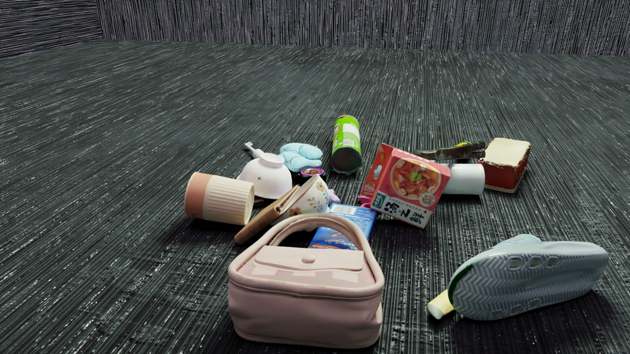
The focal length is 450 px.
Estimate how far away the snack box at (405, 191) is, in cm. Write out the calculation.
Opposite edges: (368, 173), (438, 200)
Actual size across the line of sight ≈ 13.2 cm
Apparent size = √((438 − 368)² + (200 − 173)²) = 75 px
Distance from the camera = focal length × actual size ÷ apparent size = 450 × 13.2 ÷ 75 = 79.2 cm
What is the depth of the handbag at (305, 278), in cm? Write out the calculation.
Opposite edges: (228, 281), (384, 281)
Actual size across the line of sight ≈ 21.7 cm
Apparent size = 384 − 228 = 156 px
Distance from the camera = focal length × actual size ÷ apparent size = 450 × 21.7 ÷ 156 = 62.6 cm
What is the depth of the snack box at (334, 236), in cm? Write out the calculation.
Opposite edges: (309, 247), (376, 212)
Actual size across the line of sight ≈ 12.8 cm
Apparent size = √((376 − 309)² + (247 − 212)²) = 76 px
Distance from the camera = focal length × actual size ÷ apparent size = 450 × 12.8 ÷ 76 = 75.8 cm
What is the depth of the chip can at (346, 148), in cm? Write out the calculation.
Opposite edges: (346, 114), (346, 174)
Actual size across the line of sight ≈ 14.5 cm
Apparent size = 174 − 114 = 60 px
Distance from the camera = focal length × actual size ÷ apparent size = 450 × 14.5 ÷ 60 = 108.8 cm
